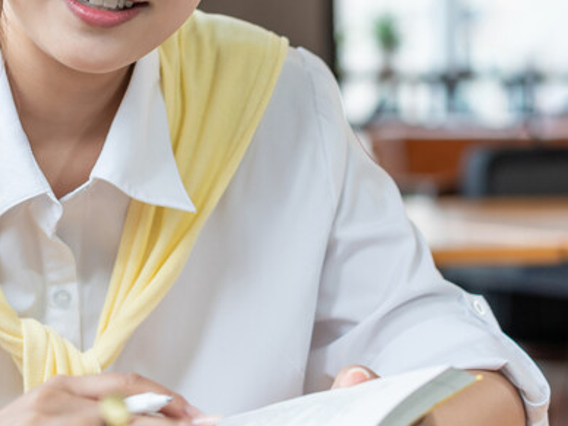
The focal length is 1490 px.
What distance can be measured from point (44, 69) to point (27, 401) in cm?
47

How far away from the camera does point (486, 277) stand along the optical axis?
11.0ft

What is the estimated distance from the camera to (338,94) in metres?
1.43

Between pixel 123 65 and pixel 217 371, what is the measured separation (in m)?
0.28

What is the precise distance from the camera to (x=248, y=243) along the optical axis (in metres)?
1.32

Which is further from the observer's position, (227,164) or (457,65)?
(457,65)

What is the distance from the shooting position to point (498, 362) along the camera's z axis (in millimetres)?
1165

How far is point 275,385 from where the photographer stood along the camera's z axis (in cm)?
131

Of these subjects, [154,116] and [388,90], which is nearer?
[154,116]

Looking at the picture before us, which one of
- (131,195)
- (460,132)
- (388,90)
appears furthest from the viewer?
(388,90)

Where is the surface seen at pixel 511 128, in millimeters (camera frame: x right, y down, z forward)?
(1002, -379, 6763)

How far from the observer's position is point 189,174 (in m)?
1.30

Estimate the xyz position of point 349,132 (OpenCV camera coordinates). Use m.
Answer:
(0.06, -0.08, 1.40)

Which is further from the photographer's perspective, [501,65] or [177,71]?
[501,65]

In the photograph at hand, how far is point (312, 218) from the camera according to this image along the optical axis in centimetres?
133

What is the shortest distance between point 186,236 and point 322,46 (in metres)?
4.57

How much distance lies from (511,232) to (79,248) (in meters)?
1.98

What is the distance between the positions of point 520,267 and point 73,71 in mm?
1854

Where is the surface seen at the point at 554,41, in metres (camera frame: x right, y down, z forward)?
(1.75, -1.12, 9.97)

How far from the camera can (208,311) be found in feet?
4.27

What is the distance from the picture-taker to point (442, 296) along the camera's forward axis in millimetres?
1288

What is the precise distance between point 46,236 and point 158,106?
172 millimetres

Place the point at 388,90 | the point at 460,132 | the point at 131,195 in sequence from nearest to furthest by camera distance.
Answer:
the point at 131,195 < the point at 460,132 < the point at 388,90
